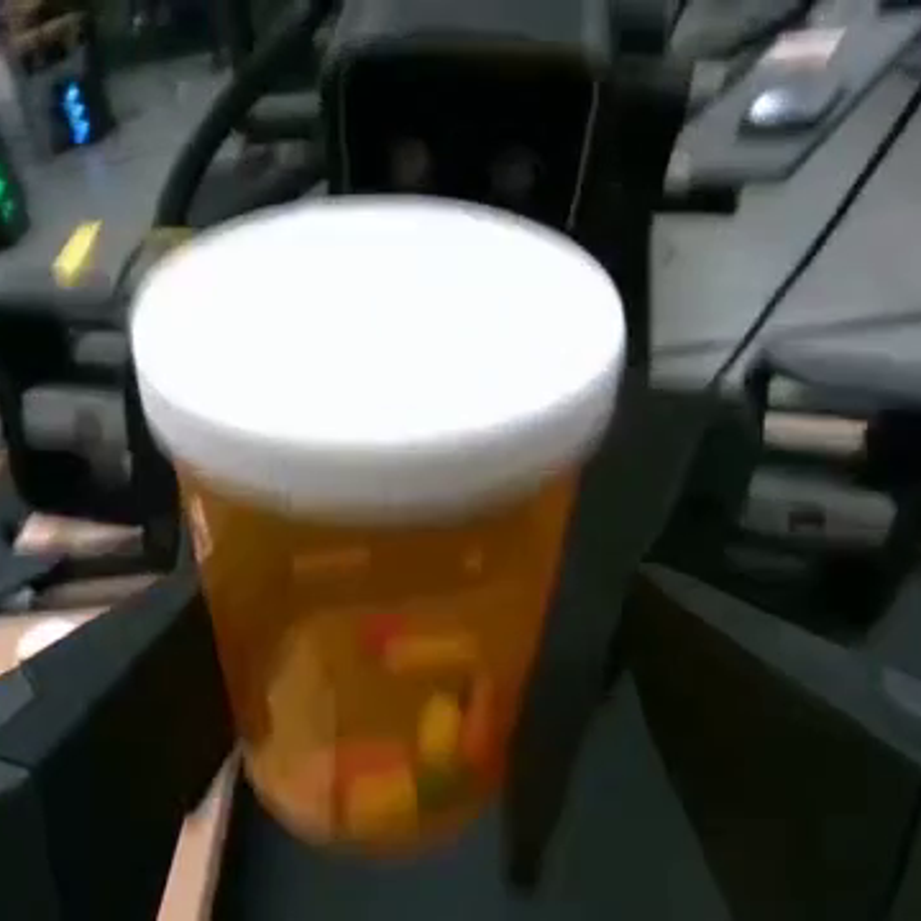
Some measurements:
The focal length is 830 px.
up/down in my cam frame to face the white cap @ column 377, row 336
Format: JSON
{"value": "up"}
